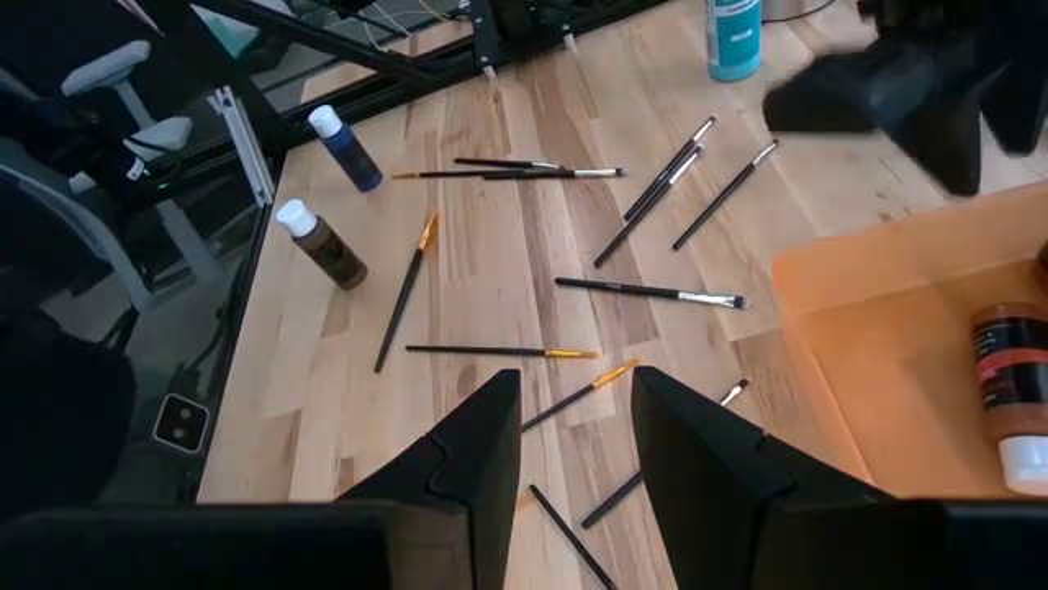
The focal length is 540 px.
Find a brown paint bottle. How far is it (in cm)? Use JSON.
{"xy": [1009, 333], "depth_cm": 28.9}
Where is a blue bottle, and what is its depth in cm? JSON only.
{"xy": [344, 146], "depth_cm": 56.5}
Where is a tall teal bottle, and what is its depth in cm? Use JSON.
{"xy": [722, 35], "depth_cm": 49.1}
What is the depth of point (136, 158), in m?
0.760
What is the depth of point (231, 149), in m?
0.750
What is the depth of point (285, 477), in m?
0.423
